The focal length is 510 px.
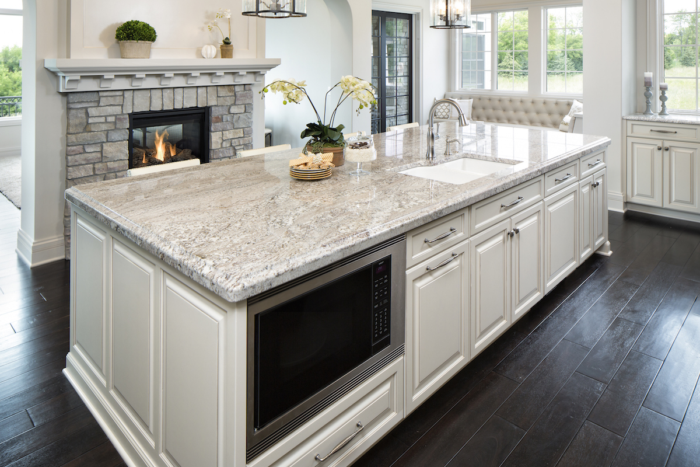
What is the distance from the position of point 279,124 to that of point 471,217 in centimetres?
529

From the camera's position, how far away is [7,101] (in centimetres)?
872

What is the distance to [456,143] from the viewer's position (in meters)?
3.37

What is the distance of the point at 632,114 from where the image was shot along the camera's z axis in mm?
4957

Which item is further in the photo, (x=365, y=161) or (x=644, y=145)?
(x=644, y=145)

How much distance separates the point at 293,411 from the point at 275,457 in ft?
0.44

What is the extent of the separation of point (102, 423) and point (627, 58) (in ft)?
16.9

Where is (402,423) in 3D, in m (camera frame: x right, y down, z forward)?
(0.21, 0.77, 2.05)

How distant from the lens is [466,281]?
2.19m

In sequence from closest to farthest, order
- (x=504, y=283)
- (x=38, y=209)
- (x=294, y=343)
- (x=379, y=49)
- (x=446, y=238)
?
1. (x=294, y=343)
2. (x=446, y=238)
3. (x=504, y=283)
4. (x=38, y=209)
5. (x=379, y=49)

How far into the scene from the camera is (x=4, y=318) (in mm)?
2930

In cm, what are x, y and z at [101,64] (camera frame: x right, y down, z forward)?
(-177, -120, 362)

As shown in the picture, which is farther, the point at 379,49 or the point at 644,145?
the point at 379,49

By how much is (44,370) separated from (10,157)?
7.13m

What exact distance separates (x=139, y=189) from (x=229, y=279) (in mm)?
1176

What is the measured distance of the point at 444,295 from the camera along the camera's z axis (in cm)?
206

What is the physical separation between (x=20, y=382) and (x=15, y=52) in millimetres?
9015

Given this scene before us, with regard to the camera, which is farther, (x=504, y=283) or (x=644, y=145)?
(x=644, y=145)

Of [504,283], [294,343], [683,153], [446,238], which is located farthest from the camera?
[683,153]

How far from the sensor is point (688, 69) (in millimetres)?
4961

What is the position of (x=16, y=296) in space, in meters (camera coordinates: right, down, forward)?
(-2.12, 0.40, 3.22)

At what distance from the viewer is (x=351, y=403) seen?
169cm

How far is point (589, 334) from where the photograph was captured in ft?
8.95
